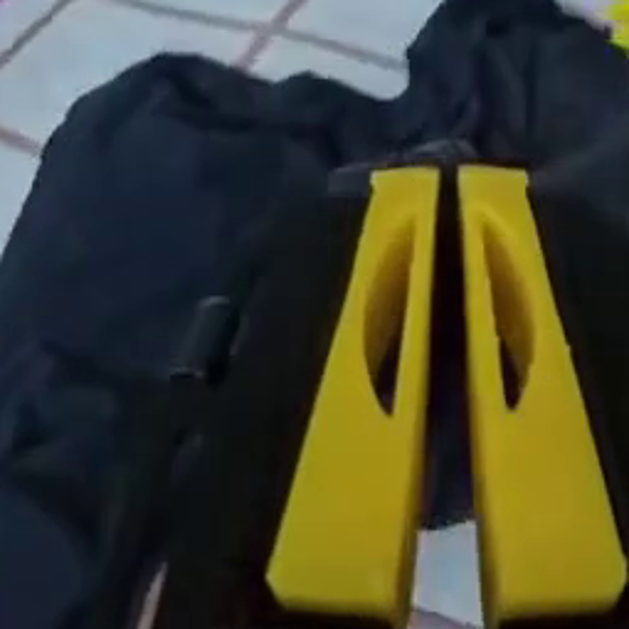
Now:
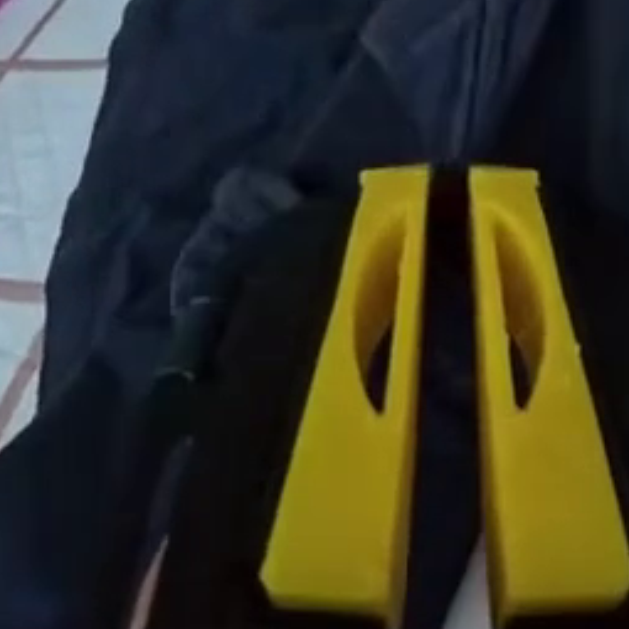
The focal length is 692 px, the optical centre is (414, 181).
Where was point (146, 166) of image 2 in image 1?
[55, 304]
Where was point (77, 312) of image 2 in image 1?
out of view
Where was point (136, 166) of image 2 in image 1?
[45, 300]
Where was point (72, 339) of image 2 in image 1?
out of view
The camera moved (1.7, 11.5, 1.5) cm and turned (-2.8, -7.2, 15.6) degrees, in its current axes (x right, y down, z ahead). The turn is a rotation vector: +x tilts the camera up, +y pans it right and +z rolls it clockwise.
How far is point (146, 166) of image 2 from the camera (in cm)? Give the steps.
Match in image 1: (55, 304)
Lens distortion: too large to triangulate
Estimated depth: about 40.2 cm
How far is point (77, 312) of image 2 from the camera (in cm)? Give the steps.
Match in image 1: out of view, so can't triangulate
Estimated depth: about 33.9 cm
